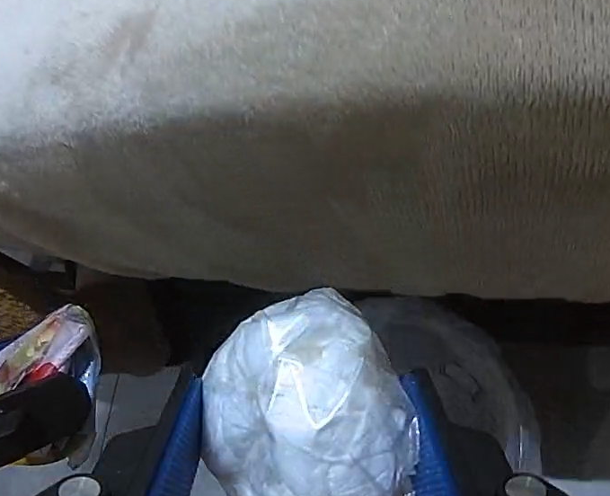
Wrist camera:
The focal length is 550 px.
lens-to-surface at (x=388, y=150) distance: 0.160 metres
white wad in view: yes
